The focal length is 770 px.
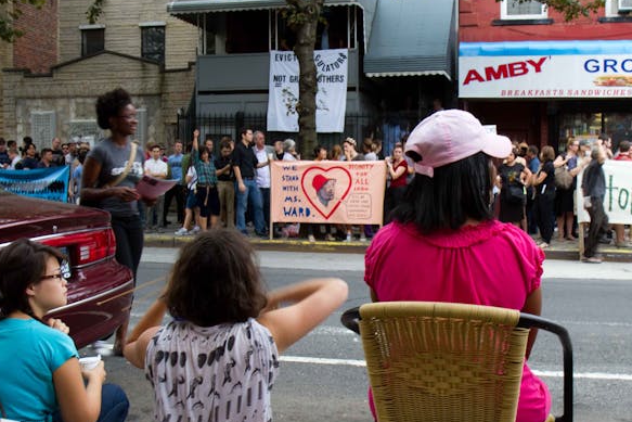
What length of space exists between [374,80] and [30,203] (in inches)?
609

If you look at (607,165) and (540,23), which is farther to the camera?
(540,23)

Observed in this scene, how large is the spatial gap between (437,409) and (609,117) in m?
17.9

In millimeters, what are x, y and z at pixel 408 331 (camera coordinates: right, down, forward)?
(262, 341, 2184)

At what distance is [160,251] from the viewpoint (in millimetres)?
12885

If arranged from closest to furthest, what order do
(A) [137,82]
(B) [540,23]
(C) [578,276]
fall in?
(C) [578,276] < (B) [540,23] < (A) [137,82]

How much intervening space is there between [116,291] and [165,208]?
11159 mm

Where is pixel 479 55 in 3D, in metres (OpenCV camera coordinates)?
(3.88, -3.68, 18.17)

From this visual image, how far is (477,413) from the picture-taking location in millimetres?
2225

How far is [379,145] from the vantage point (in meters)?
14.9

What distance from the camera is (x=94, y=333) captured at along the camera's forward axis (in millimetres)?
4608

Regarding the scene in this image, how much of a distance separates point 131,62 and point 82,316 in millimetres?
19031

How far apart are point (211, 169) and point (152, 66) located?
9.13 m

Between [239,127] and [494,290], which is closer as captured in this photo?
[494,290]

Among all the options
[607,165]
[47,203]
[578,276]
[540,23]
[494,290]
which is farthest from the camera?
[540,23]

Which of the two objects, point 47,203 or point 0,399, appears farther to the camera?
point 47,203

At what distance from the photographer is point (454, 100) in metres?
19.9

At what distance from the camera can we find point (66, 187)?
14149 millimetres

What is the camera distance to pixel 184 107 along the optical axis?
71.9ft

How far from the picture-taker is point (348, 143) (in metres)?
13.8

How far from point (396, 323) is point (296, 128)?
16.9 metres

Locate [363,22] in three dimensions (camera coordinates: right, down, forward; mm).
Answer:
(1178, -4656, 18994)

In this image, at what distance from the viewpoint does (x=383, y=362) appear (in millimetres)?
2283
